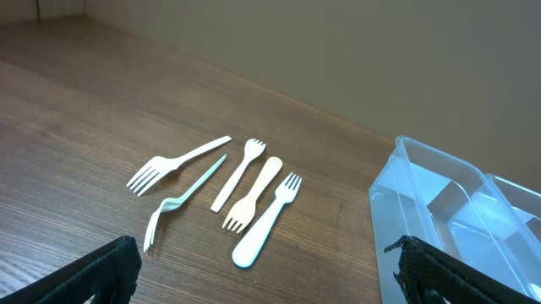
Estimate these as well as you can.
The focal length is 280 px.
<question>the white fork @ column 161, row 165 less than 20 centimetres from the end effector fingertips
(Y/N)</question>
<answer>N.</answer>
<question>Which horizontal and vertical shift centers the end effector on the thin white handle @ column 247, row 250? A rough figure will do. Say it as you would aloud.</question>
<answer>Left: two centimetres, down: fourteen centimetres.</answer>
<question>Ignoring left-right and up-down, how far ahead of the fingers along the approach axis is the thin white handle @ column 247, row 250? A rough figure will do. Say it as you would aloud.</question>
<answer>Thirteen centimetres.</answer>
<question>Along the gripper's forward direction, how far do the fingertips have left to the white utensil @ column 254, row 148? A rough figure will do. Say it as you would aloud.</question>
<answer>Thirty centimetres.</answer>
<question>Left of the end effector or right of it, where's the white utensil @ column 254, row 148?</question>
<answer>Left.</answer>
